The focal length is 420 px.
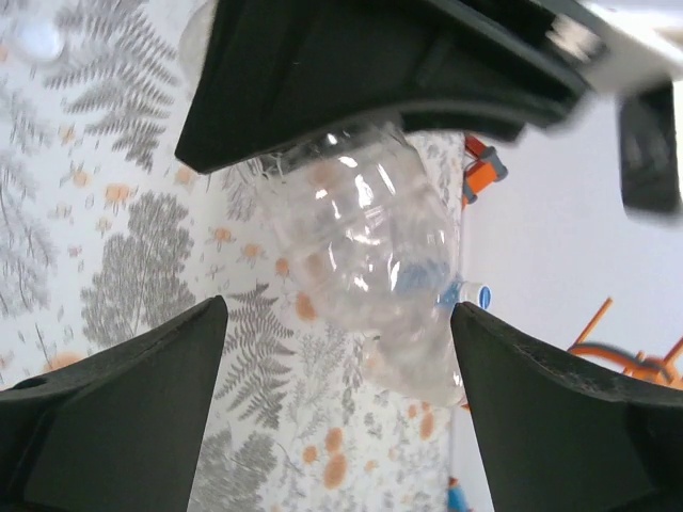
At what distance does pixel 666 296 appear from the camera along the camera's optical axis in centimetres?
55.0

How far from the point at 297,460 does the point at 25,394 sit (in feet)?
1.49

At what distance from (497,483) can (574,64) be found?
113 millimetres

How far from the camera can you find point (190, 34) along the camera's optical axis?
0.36m

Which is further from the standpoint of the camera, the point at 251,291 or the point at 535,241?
the point at 535,241

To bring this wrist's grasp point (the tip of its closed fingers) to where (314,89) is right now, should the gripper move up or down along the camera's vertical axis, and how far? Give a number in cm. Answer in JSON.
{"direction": "up", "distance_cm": 6.8}

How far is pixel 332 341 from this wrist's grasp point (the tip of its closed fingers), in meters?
0.36

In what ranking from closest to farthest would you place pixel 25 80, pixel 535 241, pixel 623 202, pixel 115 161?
1. pixel 623 202
2. pixel 25 80
3. pixel 115 161
4. pixel 535 241

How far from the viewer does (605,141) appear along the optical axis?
0.61 m

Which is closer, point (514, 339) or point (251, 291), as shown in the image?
point (514, 339)

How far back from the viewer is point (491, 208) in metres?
0.72

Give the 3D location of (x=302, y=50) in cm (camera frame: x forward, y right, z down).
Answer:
(12.2, -1.2, -5.9)

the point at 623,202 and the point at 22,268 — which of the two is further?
the point at 22,268

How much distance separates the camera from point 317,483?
0.49 m

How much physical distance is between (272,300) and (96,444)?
36.7 cm

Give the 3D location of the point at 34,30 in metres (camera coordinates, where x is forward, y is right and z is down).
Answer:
(0.286, -0.212, -0.154)

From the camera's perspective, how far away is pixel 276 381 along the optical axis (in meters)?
0.44

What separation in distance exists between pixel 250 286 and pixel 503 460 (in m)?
0.34

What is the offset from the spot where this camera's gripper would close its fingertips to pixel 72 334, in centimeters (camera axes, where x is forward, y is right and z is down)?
(15.8, -19.9, 4.0)

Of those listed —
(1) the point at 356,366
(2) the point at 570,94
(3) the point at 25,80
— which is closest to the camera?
(2) the point at 570,94

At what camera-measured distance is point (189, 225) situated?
370 millimetres

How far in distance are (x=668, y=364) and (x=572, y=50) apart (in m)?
0.60

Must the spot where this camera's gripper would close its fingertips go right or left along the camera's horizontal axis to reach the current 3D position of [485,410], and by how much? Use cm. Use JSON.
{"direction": "right", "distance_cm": 4.2}

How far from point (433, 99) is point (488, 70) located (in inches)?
0.58

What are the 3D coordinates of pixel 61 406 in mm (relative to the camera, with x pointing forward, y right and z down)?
(62, -42, 23)

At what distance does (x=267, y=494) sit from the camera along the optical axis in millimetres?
438

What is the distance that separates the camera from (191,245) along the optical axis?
372 millimetres
